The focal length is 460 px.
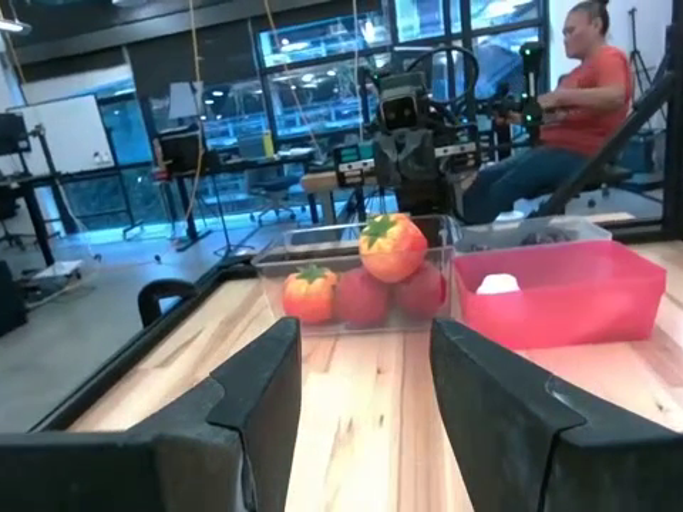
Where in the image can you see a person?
[569,98]

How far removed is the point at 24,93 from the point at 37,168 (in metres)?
1.22

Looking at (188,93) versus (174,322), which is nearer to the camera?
(174,322)

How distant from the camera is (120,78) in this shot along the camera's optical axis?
446.5 cm

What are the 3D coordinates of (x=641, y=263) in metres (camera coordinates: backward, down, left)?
(-0.474, 0.008, -0.302)

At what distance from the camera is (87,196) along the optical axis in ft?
16.63

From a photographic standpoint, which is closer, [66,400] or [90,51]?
[66,400]

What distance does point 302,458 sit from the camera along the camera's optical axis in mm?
358

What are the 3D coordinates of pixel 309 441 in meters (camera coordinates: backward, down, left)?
(-0.375, 0.152, 0.026)

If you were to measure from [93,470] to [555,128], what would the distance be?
2.45 metres

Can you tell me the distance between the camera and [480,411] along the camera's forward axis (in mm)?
79

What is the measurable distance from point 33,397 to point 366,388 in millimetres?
2430

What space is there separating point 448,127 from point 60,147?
17.024 ft

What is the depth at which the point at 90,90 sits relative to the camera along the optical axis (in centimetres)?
451.2

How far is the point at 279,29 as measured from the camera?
13.762 feet

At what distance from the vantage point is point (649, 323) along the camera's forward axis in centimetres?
44.6

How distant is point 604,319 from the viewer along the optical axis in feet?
1.46

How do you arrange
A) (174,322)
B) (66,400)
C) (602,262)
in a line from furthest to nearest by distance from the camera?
(174,322) > (602,262) > (66,400)
